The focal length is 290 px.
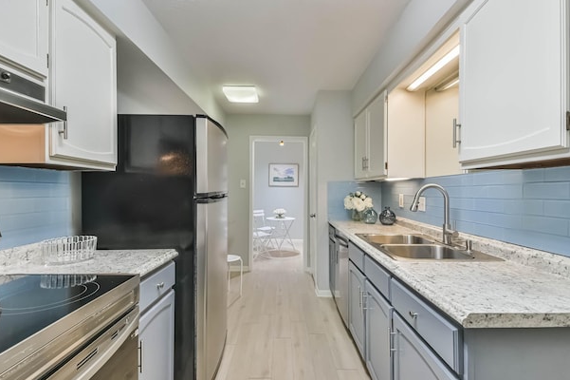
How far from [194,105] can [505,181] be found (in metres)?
2.67

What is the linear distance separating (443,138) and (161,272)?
2.12 m

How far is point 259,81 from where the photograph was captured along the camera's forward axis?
3.21 meters

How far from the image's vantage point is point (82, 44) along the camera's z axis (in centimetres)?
134

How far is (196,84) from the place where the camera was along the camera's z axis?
9.80ft

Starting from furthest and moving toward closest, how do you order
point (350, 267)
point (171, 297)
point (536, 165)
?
point (350, 267), point (171, 297), point (536, 165)

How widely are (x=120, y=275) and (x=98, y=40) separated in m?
1.14

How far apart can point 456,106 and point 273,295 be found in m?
2.68

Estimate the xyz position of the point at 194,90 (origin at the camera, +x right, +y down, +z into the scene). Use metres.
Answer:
(-0.90, -0.99, 2.92)

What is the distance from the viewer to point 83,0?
1324 millimetres

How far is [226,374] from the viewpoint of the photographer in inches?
78.2

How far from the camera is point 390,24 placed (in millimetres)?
2104

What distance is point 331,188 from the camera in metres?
3.46

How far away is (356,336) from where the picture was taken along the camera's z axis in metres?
2.20

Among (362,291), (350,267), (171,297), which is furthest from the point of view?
(350,267)

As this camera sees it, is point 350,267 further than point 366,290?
Yes

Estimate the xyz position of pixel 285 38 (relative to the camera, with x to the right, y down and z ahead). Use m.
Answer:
(0.01, -1.18, 2.30)

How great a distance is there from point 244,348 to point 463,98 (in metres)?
2.26

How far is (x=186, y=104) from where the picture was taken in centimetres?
295

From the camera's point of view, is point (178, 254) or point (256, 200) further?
point (256, 200)

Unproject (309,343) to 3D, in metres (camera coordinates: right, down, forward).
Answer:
(0.20, 1.27, 2.40)

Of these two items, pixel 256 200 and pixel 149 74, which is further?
pixel 256 200

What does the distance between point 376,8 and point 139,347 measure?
2.35 metres
